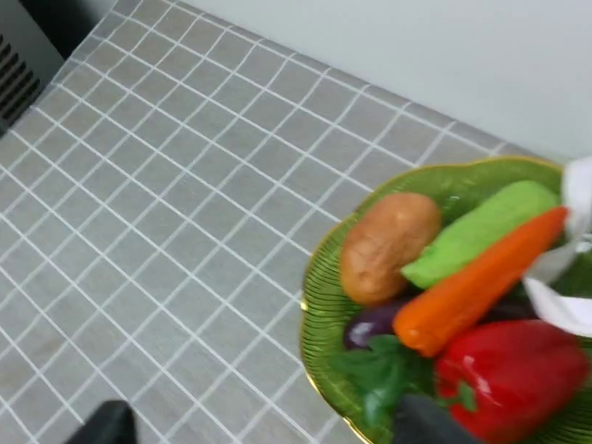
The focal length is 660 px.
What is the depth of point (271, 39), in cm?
68.2
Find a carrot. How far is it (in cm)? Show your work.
Position in the image: (448, 308)
Opposite edges: (403, 343), (566, 214)
Size in the image = sqrt((566 - 403)**2 + (343 - 214)**2) = 208 px
Real size ~ 14.7 cm
Depth = focal length * real size / size in the image = 660 * 14.7 / 208 = 46.6 cm
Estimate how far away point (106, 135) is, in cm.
69.6
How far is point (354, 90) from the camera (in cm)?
62.4
